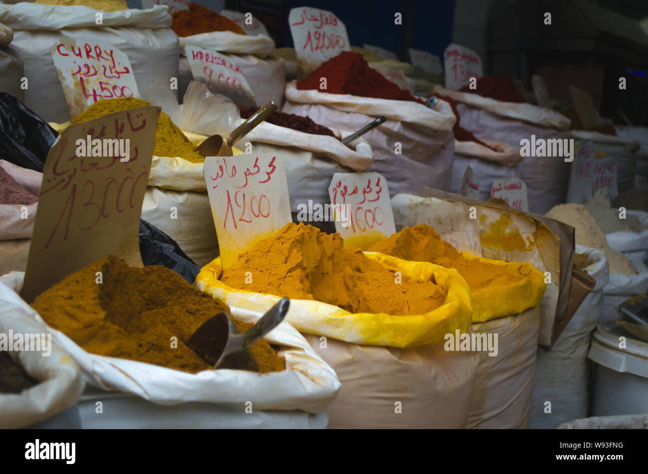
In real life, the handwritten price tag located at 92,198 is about 1.0 ft long.
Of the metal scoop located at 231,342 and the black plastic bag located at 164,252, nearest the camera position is the metal scoop.
